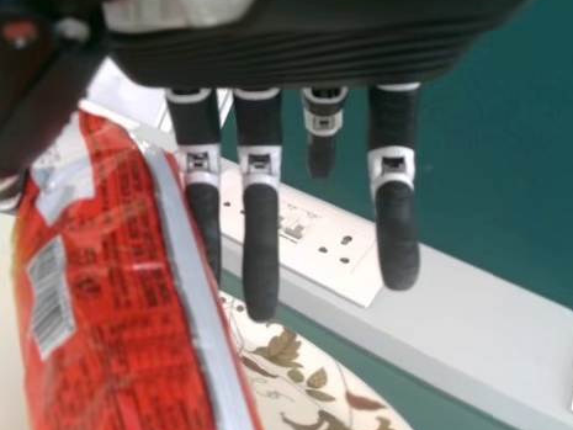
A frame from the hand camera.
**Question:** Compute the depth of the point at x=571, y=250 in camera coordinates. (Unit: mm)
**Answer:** 370 millimeters

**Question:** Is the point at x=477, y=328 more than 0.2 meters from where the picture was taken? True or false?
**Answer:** True

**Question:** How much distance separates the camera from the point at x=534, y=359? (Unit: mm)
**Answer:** 326 millimeters

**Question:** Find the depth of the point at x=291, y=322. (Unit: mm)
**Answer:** 366 millimeters

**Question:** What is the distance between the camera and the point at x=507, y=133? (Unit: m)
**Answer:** 0.410 meters

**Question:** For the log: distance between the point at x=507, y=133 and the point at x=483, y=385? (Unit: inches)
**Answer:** 9.2 inches

